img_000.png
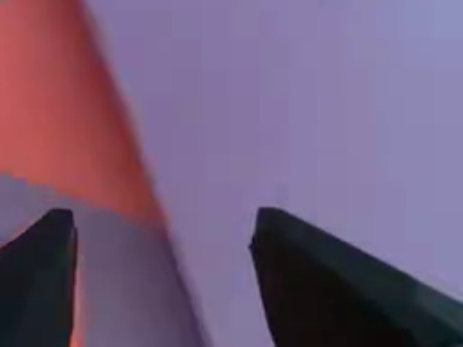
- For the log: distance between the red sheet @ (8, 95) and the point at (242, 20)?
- Approx. 2.8 inches.
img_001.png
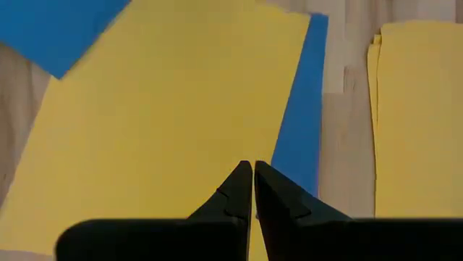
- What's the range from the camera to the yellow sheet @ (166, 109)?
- Approx. 9.4 inches.
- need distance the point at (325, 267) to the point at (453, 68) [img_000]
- Approx. 6.0 inches.
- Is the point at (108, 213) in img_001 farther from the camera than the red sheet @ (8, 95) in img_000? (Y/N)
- Y.
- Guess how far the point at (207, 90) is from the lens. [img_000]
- Approx. 6.6 inches.
